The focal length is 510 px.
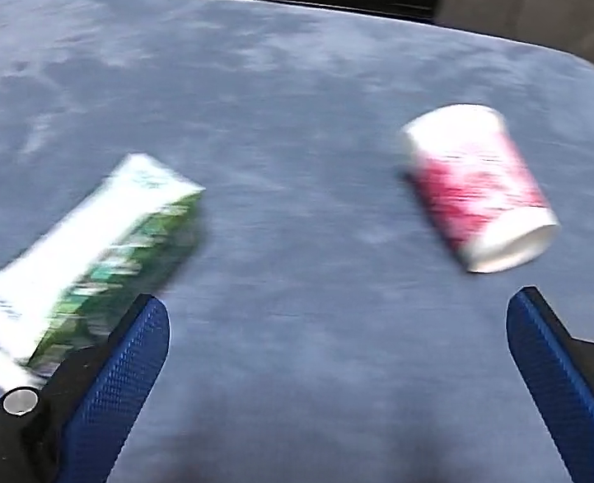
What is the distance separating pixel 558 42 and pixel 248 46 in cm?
57.8

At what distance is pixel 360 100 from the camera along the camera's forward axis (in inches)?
14.27

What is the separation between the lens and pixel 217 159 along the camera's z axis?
31.8 centimetres

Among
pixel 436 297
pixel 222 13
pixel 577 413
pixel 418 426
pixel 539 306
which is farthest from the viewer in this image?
pixel 222 13

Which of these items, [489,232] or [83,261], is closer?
[83,261]

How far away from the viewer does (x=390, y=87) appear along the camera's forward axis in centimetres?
37.5

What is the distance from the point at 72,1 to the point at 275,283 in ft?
1.156

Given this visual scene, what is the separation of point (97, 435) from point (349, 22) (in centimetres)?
42.4

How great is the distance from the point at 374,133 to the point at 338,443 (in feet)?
0.690

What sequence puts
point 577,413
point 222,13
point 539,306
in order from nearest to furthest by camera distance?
point 577,413, point 539,306, point 222,13

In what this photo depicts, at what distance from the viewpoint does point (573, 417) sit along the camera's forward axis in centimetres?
7.9

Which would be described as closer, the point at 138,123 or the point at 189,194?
the point at 189,194

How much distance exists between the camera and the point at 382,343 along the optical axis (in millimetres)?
256

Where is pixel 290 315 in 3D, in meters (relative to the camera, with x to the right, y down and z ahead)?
(-0.004, 0.038, 0.261)

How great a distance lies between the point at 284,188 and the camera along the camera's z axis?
308mm

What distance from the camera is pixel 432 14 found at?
689mm

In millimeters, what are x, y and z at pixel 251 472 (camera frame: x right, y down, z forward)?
(-22, 106, 214)

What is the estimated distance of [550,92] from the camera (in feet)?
1.300

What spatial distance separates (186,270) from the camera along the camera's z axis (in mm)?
270

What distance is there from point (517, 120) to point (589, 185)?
0.079m

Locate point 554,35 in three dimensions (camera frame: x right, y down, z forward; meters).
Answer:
(0.412, -0.318, 0.688)

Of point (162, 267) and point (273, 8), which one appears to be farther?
point (273, 8)

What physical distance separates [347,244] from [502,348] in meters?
0.106
